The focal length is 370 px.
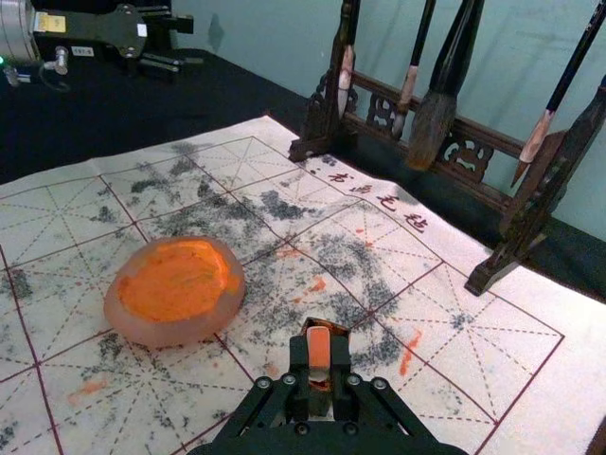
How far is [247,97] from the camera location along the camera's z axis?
2.004ft

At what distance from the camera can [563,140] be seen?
25.2 centimetres

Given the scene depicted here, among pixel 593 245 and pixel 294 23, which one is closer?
pixel 593 245

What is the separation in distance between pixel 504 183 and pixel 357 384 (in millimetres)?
373

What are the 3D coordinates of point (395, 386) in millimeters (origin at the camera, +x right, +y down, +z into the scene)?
(59, 99, 232)

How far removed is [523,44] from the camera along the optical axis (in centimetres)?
37.1

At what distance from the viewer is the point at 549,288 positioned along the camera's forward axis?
0.995ft

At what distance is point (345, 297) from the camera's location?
282 mm

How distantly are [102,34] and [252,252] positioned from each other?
254 mm

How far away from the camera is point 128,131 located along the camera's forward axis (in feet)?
1.58

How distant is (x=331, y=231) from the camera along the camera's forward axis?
33.8cm

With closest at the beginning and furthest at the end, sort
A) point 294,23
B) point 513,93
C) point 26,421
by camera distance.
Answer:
point 26,421 < point 513,93 < point 294,23

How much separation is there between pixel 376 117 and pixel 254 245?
7.68 inches

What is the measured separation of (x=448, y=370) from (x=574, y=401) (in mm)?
76

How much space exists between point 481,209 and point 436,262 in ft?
0.36

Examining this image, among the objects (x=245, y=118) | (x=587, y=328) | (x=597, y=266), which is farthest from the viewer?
(x=245, y=118)

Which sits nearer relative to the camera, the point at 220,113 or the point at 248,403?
the point at 248,403

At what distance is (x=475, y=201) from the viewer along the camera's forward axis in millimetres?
398

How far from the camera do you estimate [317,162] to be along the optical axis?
45.4 centimetres

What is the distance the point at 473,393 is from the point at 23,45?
0.46 m

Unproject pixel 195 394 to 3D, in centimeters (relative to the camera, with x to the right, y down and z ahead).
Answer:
(-6.2, 9.8, 21.7)

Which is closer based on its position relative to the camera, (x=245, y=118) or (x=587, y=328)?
(x=587, y=328)

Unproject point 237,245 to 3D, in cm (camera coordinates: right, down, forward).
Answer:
(-5.5, 1.6, 32.6)
